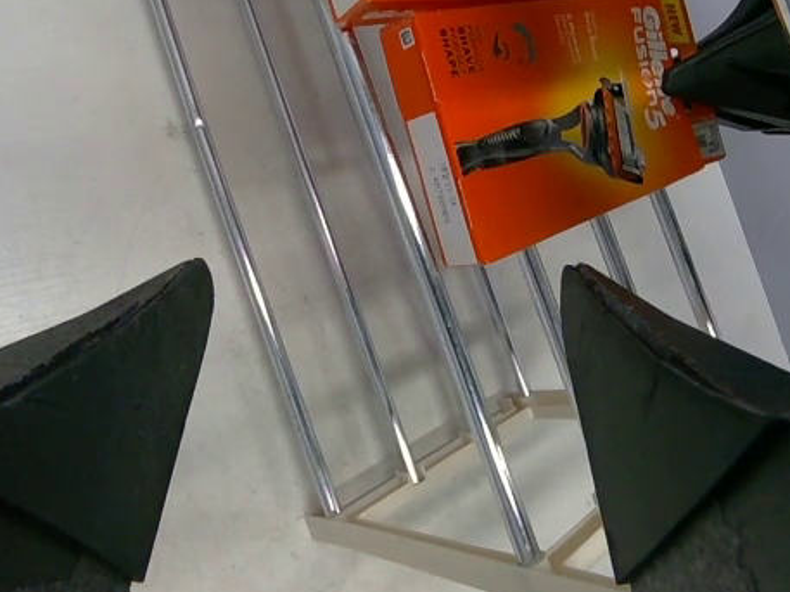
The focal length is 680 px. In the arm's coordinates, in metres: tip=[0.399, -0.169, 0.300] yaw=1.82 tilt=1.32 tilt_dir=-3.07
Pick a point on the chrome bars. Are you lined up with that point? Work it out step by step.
Chrome bars: at (223, 189)
Going straight down, the gripper lands at: (108, 382)
Gap right in the image ≈ 0.048 m
Gap up in the image ≈ 0.122 m
Image right, in the arm's axes = (cos(yaw), sin(yaw)) = (cos(1.82), sin(1.82)) = (-0.247, 0.969)
Image up, in the arm's axes = (-sin(yaw), cos(yaw)) = (-0.969, -0.247)
Move = gap right * image right + gap up * image up = 0.048 * (-0.247, 0.969) + 0.122 * (-0.969, -0.247) = (-0.130, 0.016) m
Goal = tip + move = (0.399, -0.169) + (-0.130, 0.016) = (0.269, -0.153) m
Distance to move = sqrt((-0.130)^2 + 0.016^2) = 0.131 m
Lined up (within 0.02 m)? 0.131 >= 0.02, so no
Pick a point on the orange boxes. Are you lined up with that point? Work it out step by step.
Orange boxes: at (545, 120)
Going straight down, the gripper lands at: (108, 382)
Gap right in the image ≈ 0.117 m
Gap up in the image ≈ 0.101 m
Image right, in the arm's axes = (cos(yaw), sin(yaw)) = (cos(1.82), sin(1.82)) = (-0.247, 0.969)
Image up, in the arm's axes = (-sin(yaw), cos(yaw)) = (-0.969, -0.247)
Move = gap right * image right + gap up * image up = 0.117 * (-0.247, 0.969) + 0.101 * (-0.969, -0.247) = (-0.127, 0.088) m
Goal = tip + move = (0.399, -0.169) + (-0.127, 0.088) = (0.272, -0.081) m
Distance to move = sqrt((-0.127)^2 + 0.088^2) = 0.155 m
Lined up (within 0.02 m)? 0.155 >= 0.02, so no
